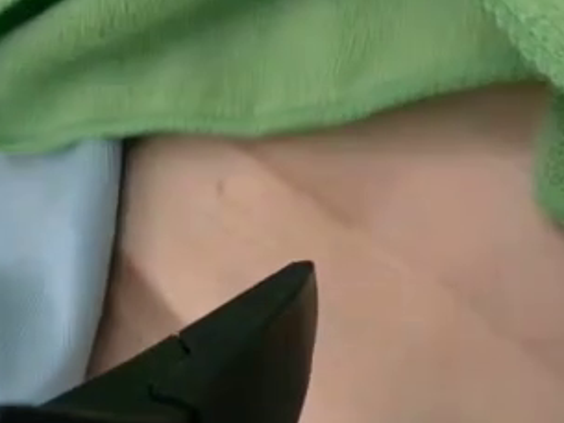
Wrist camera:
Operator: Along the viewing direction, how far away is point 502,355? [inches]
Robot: Maybe 4.4 in.
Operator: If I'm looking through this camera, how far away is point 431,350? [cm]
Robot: About 12.0 cm.
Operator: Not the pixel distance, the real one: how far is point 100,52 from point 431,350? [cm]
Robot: Straight line: 12.6 cm.
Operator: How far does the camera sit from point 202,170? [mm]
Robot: It's 173 mm away.
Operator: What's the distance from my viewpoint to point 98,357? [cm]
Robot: Roughly 17.4 cm from the viewpoint.
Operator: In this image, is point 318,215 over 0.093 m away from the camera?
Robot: Yes.
